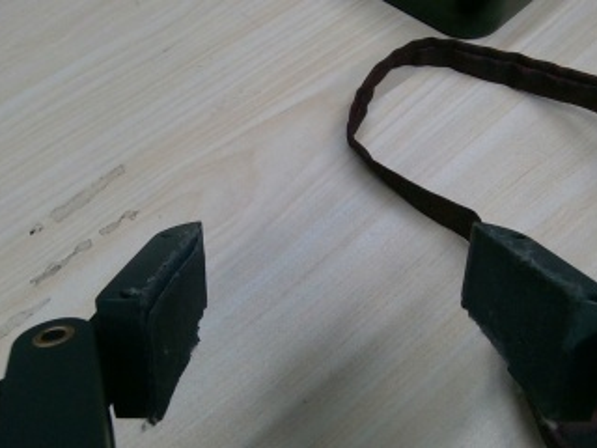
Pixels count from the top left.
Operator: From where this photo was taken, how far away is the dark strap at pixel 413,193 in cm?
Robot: 16.1 cm
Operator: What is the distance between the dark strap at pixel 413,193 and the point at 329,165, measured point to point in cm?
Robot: 3.8 cm
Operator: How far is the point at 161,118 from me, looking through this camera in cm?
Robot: 20.1 cm
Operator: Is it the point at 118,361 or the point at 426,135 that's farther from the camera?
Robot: the point at 426,135
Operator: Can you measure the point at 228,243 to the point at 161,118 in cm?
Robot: 8.0 cm
